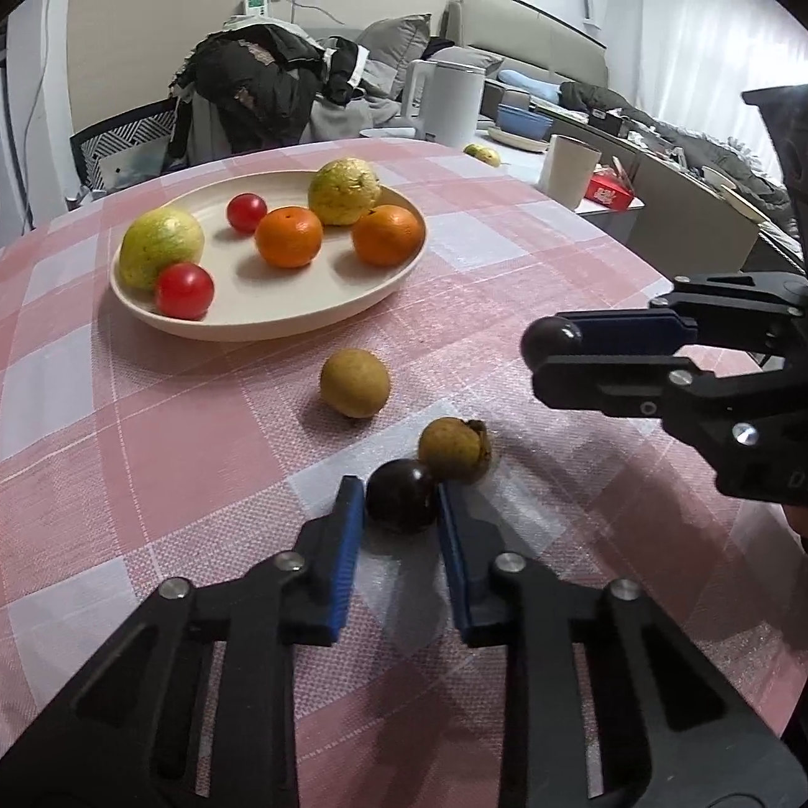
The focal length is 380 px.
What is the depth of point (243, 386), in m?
0.160
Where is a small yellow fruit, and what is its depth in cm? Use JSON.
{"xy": [483, 151], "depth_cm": 64.0}
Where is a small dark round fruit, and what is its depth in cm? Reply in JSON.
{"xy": [400, 503], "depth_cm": 11.5}
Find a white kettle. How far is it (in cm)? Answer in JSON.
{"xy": [451, 102], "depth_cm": 67.0}
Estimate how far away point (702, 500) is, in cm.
14.5
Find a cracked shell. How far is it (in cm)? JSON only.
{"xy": [454, 459], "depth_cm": 12.6}
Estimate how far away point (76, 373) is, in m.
0.150
